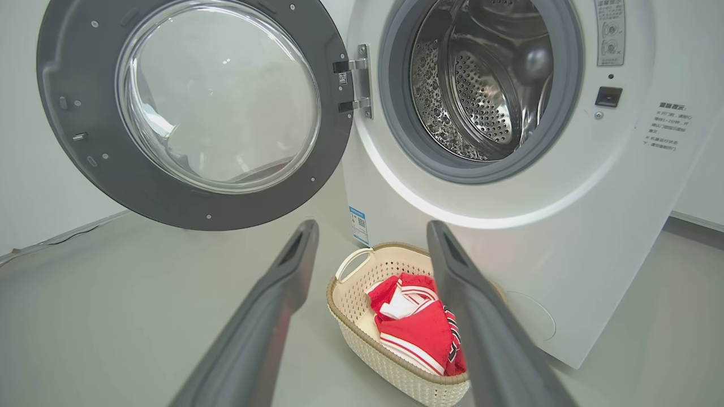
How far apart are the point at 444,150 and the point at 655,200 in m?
0.317

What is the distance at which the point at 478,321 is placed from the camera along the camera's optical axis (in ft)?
0.241

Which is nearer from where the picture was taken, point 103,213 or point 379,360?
point 379,360

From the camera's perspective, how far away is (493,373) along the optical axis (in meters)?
0.062

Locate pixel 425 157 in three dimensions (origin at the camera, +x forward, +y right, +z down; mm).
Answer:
(527, 122, -133)

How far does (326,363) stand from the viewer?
55.2 centimetres

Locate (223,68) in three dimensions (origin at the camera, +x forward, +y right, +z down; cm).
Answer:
(39.4, -19.8, -22.9)

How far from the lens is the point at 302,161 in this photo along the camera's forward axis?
52.0cm

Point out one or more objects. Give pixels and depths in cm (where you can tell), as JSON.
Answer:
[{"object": "grey gasket", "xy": [395, 101], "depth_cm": 53.8}, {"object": "perforated steel drum", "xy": [481, 85]}]

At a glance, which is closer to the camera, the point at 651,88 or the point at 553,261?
the point at 651,88

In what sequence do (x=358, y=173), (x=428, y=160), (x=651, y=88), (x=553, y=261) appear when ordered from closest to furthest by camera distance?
(x=651, y=88) → (x=553, y=261) → (x=428, y=160) → (x=358, y=173)

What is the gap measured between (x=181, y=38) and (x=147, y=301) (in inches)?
25.82

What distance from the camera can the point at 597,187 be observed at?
33.4 centimetres

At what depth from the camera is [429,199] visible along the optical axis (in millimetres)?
559

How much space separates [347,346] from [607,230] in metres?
0.483

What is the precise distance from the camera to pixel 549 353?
50.4cm

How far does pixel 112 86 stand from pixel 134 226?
35.46 inches

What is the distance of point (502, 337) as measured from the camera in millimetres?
67
